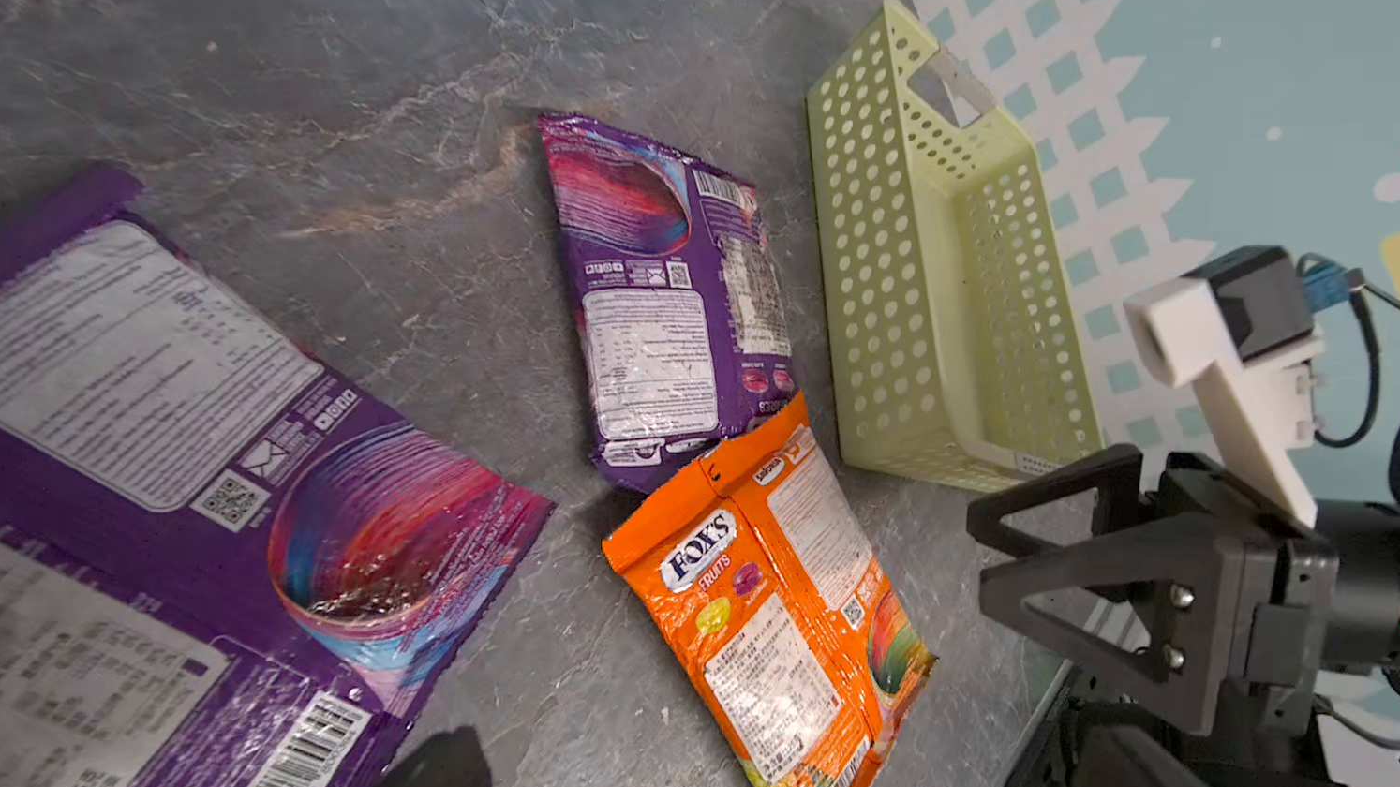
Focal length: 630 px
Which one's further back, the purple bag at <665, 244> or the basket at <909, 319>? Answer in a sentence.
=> The farther one is the basket.
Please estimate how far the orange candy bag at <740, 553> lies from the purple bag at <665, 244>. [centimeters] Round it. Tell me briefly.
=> 14 cm
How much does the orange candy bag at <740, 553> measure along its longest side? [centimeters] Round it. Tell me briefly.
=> Approximately 17 cm.
